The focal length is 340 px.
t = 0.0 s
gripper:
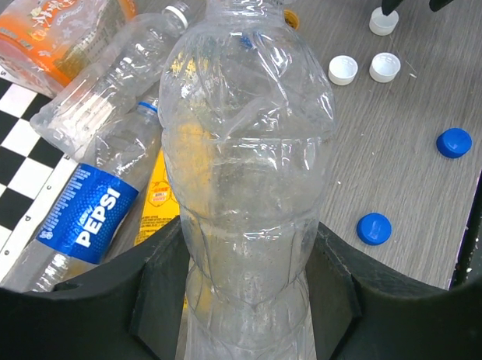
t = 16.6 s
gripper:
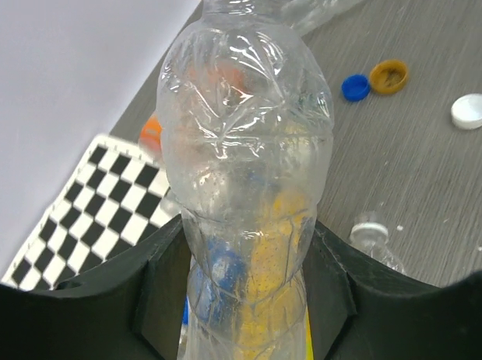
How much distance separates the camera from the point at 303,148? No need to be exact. about 10 centimeters
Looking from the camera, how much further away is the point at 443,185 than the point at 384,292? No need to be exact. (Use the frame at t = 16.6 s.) about 23 centimeters
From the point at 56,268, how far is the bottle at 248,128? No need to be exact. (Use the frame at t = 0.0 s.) about 25 centimeters
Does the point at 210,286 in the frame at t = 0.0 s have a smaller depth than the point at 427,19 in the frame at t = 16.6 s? yes
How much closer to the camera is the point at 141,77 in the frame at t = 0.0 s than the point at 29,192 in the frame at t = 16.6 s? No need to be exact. 21 centimeters
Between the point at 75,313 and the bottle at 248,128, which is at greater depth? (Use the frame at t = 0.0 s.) the bottle at 248,128
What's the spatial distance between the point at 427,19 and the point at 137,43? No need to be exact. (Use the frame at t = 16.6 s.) about 49 centimeters
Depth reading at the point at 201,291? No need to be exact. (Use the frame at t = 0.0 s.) about 12 centimeters
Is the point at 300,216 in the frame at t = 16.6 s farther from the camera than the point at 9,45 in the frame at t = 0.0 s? no
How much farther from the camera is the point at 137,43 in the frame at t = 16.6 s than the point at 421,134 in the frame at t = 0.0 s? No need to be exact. 28 centimeters
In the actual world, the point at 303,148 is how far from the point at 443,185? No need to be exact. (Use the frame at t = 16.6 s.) about 26 centimeters
